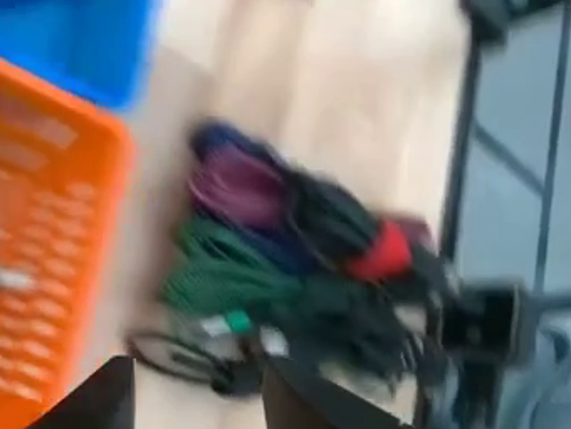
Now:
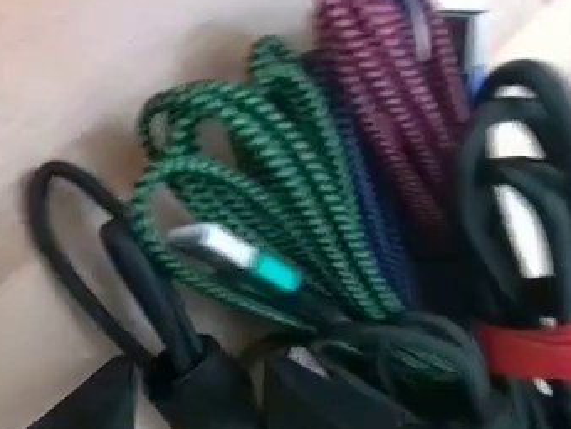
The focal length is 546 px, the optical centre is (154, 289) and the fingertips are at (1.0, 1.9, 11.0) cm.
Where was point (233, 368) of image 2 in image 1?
[252, 372]
